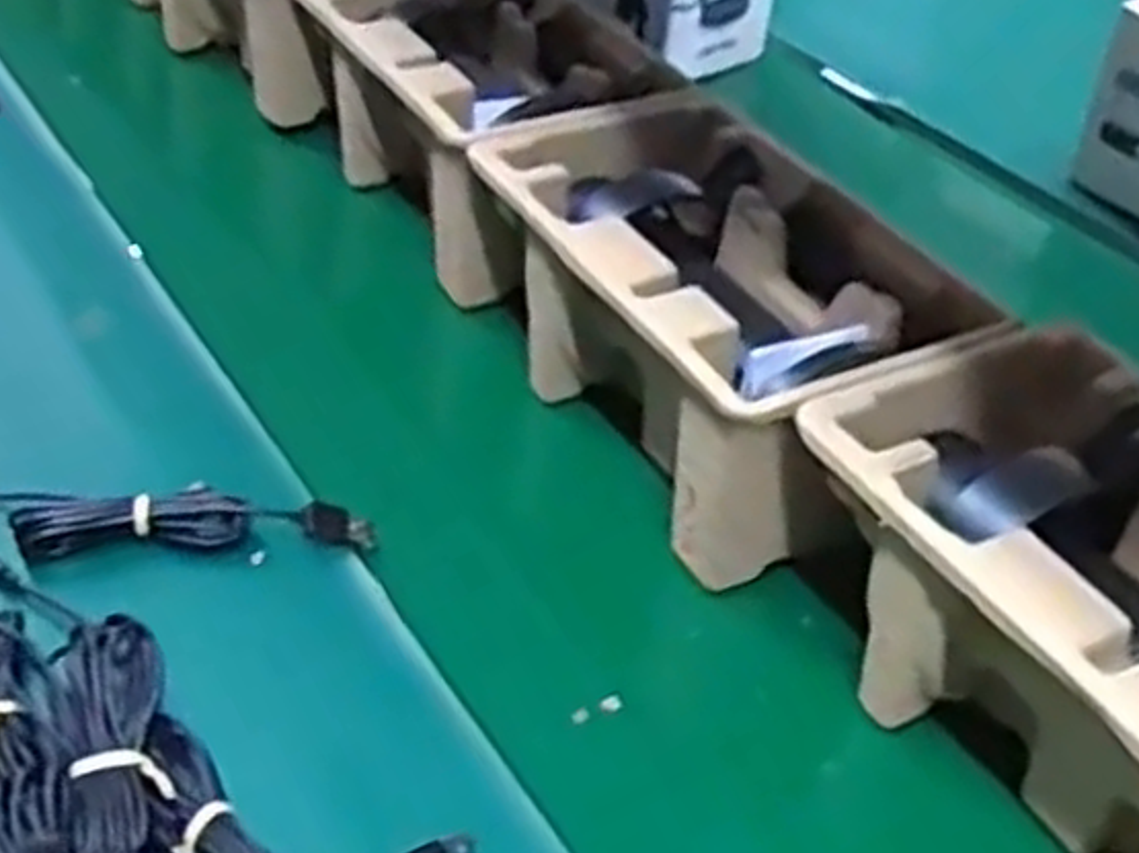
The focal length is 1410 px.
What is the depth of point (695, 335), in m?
0.574
